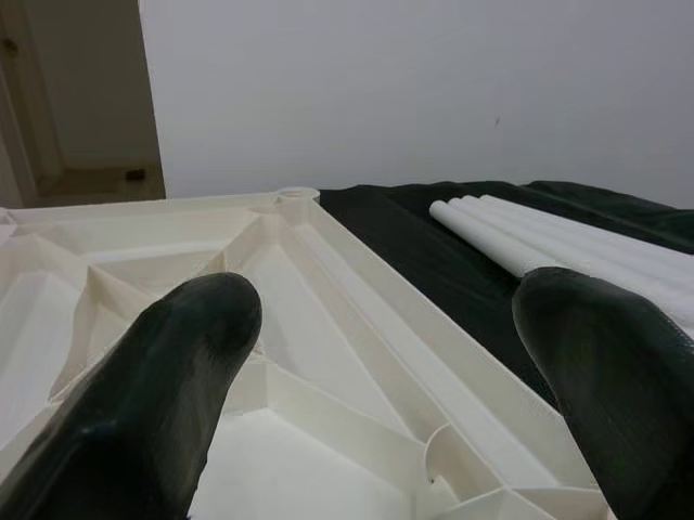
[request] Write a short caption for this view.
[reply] White plastic parts between dark gripper fingers
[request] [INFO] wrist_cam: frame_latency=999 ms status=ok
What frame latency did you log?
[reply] 999 ms
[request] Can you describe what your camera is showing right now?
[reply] Two dark gripper fingers reach over a white plastic panel with raised ribs, beside several white tubes on a dark cloth, with a pale wall and an opening behind.
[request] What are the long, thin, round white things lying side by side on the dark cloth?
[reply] They look like smooth white plastic tubes or rods.
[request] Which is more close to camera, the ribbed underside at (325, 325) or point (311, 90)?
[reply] The ribbed underside at (325, 325)
